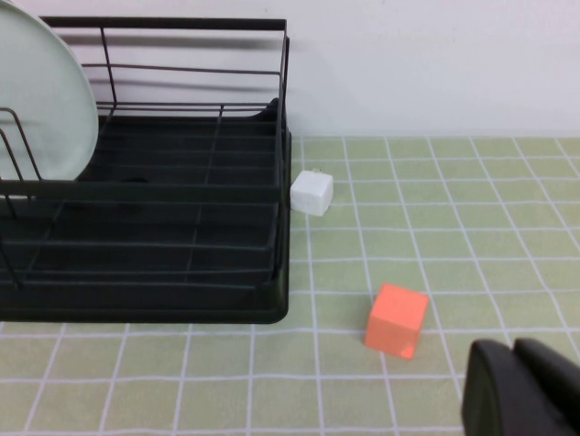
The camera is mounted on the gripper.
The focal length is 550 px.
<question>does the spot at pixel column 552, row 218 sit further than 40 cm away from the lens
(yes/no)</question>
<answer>Yes</answer>
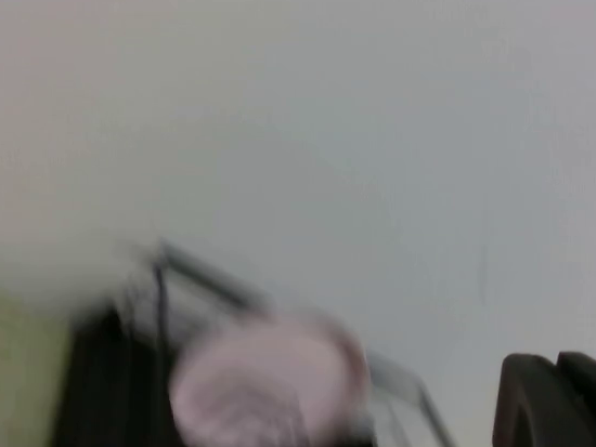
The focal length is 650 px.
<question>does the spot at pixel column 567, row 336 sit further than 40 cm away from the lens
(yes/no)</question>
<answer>Yes</answer>
